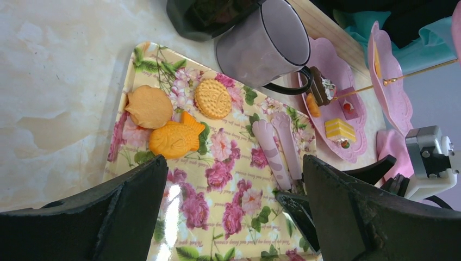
> Please identify whether the yellow biscuit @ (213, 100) or the yellow cake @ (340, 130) is farther from the gripper's fingertips.
The yellow cake.
> Should the scalloped orange snack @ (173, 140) go left or right, in this view, to end up in line with the gripper?
Right.
> With the yellow biscuit as the reference, is the scalloped orange snack down or up on screen?
Down.
> For the scalloped orange snack to reach the yellow cake, which depth direction relative to the camera is needed: farther or closer?
Farther.
